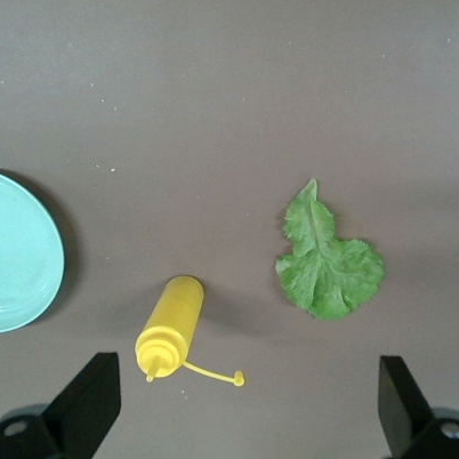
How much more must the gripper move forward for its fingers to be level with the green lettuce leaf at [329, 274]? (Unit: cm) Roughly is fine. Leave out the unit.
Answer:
36
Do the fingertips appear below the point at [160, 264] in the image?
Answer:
yes
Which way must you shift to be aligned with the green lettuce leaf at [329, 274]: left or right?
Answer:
right
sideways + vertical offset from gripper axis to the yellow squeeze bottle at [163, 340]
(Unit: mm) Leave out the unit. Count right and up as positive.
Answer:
(-89, -81)
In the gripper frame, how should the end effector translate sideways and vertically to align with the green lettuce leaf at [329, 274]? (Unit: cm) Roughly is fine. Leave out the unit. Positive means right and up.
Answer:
(7, -6)
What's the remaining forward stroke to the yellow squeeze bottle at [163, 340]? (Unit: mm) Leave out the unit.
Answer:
206
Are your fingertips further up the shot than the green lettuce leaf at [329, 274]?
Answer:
no
